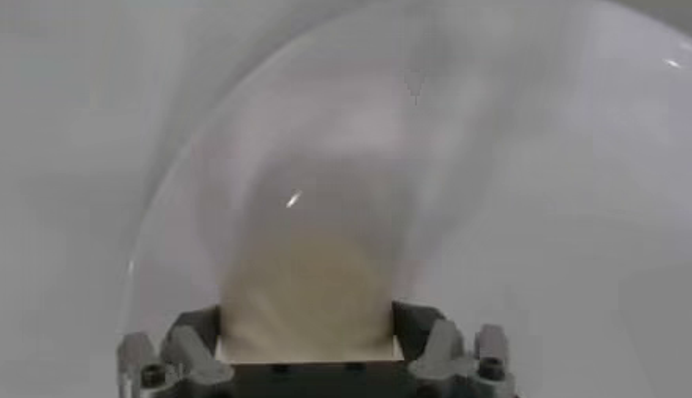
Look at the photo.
Query: Distance, the surface at (x=524, y=332) to the surface at (x=150, y=58)?
Result: 22.0cm
Query: Let me know the depth of the surface at (x=477, y=143).
Result: 24.5cm
Query: What's the depth to the surface at (x=524, y=332)?
Result: 25.1cm
Query: How far is the surface at (x=557, y=329) to the surface at (x=477, y=143)?
Result: 9.5cm
Query: What's the as-the-crow-flies distance from the surface at (x=346, y=123) to the surface at (x=27, y=161)?
Result: 15.6cm
